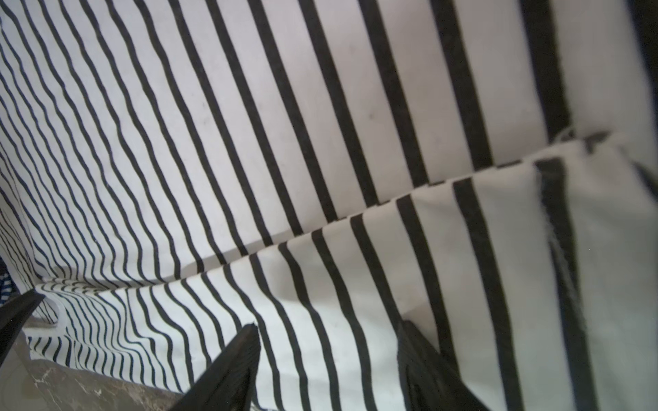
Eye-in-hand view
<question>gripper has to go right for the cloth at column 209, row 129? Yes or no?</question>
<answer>No</answer>
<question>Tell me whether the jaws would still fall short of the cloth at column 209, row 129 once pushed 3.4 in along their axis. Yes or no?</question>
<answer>No</answer>
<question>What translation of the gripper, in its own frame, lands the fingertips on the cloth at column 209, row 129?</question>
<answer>2.3 in to the left, then 2.7 in up, then 1.9 in forward</answer>
